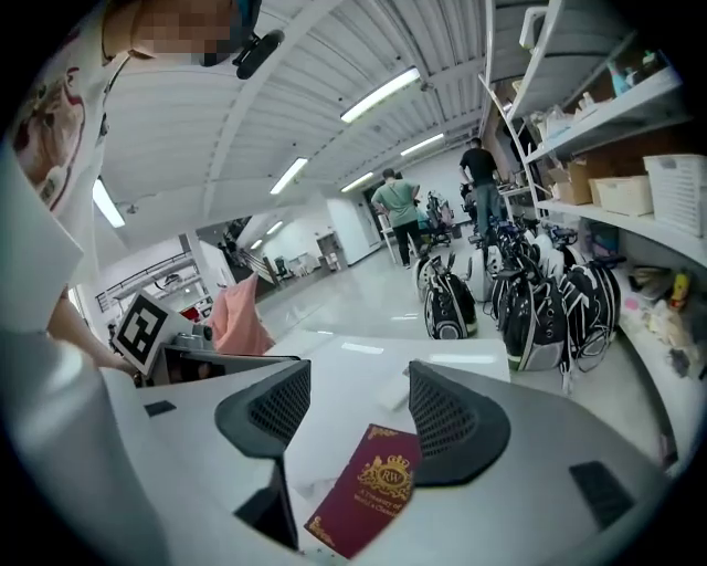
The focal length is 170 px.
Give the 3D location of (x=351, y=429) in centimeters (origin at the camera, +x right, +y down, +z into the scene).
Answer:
(-0.7, 32.8, 29.9)

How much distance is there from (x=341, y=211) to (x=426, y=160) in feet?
10.70

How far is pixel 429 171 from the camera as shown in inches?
178.87

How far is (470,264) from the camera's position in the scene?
1180 millimetres

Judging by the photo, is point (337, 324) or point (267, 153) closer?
point (337, 324)

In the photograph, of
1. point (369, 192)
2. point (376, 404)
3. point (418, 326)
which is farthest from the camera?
point (369, 192)

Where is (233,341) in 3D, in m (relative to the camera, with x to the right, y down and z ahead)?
(-0.649, 0.315, 0.747)

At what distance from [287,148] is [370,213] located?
343.4 cm

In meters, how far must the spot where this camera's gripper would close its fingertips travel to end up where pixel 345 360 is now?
0.49

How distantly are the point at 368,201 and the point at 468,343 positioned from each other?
5.71 metres

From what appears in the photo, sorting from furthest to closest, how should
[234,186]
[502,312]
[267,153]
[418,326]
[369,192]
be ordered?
[369,192] → [234,186] → [267,153] → [418,326] → [502,312]

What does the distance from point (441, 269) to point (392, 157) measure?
14.166ft

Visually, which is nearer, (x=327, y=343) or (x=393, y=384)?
(x=393, y=384)

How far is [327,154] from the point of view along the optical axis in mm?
3125

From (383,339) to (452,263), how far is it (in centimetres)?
64.6

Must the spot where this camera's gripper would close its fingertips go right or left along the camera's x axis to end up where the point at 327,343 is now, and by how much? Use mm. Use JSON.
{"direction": "left", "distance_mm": 114}

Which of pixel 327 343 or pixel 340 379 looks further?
pixel 327 343

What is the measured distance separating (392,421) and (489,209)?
3158 mm

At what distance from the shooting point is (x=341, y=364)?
536mm

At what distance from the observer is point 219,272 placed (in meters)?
4.77

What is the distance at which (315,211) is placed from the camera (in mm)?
4846

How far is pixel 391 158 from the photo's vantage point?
4066 millimetres

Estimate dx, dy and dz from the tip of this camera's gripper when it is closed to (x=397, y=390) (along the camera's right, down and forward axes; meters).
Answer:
(0.104, 0.198, 0.232)

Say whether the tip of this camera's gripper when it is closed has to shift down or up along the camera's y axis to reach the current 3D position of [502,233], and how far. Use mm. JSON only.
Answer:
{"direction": "up", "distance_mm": 494}

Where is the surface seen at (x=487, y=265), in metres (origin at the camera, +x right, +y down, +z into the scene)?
(0.954, -0.117, 1.012)

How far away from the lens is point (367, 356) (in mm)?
527

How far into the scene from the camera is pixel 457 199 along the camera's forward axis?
14.711 ft
